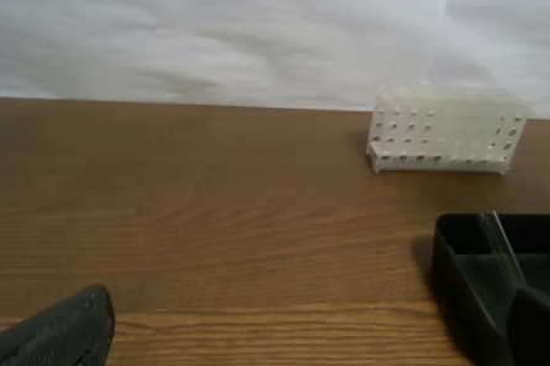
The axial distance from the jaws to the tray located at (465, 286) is 16 centimeters.
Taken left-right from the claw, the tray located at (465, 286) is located 11 centimeters right.
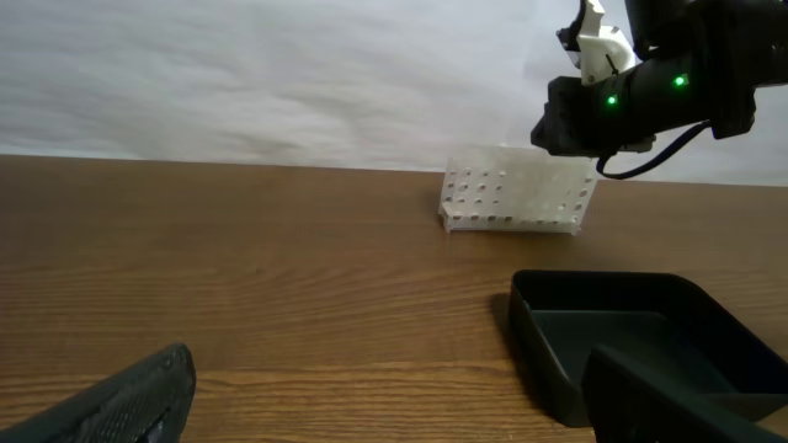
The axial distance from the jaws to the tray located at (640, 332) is 23 centimeters.
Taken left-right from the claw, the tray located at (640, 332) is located 22 centimeters right.
